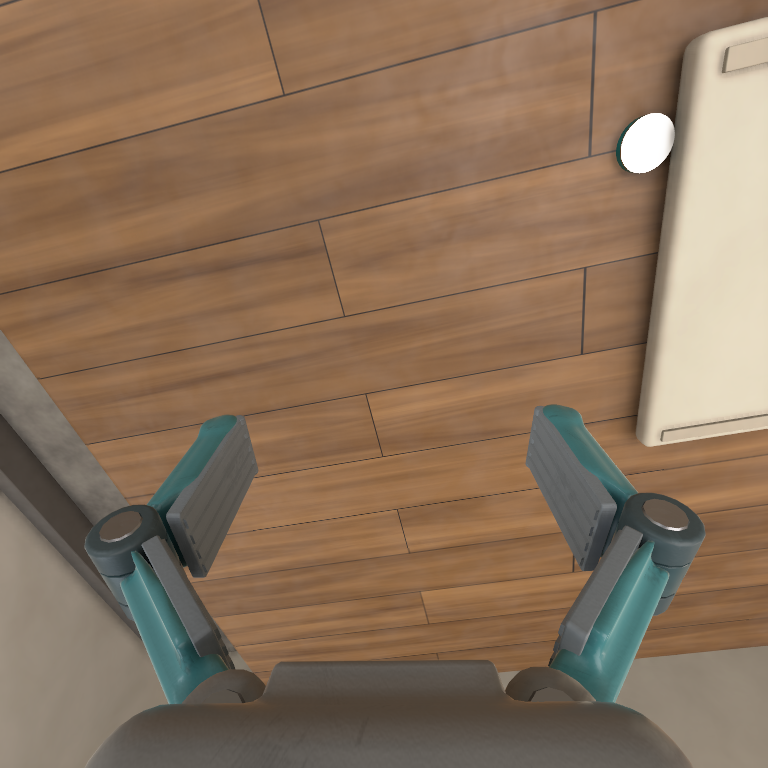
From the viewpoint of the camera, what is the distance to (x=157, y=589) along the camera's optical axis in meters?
0.076

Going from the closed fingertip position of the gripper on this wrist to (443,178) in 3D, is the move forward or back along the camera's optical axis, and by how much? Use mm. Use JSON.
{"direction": "forward", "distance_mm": 186}

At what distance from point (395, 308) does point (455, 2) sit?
0.223 m

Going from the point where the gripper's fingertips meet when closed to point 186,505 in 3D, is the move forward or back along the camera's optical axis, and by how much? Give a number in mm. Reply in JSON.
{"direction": "back", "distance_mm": 40}

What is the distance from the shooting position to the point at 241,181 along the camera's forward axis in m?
0.323

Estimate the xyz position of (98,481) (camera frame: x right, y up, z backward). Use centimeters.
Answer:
(-107.2, -36.6, -144.8)

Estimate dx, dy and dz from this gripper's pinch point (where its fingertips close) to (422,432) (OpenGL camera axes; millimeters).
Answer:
(43, -37, -312)

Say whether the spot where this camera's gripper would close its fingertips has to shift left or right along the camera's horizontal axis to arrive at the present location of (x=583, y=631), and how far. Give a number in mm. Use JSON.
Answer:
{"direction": "right", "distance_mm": 32}

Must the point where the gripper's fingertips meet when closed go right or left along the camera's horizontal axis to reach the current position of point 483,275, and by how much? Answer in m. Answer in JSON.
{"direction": "right", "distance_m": 0.091}

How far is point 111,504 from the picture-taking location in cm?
150.5

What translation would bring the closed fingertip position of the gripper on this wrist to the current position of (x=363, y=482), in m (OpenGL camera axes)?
(-0.028, -0.105, -0.350)

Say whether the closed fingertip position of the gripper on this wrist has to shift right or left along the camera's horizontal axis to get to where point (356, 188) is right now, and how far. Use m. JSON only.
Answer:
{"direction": "left", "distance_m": 0.025}

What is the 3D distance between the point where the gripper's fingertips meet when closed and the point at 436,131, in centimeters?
28.0

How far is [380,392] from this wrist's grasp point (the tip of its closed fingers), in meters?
0.287

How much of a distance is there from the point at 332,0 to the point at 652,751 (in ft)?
1.269

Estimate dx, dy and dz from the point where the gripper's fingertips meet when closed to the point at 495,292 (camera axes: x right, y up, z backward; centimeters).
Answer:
(10.4, 10.6, -23.2)

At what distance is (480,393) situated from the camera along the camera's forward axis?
1.383ft

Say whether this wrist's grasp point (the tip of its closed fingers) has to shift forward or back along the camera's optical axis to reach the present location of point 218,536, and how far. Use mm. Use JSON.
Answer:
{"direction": "back", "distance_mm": 26}

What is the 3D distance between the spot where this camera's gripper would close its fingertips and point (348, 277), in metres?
0.258

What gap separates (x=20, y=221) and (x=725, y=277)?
61.7 centimetres
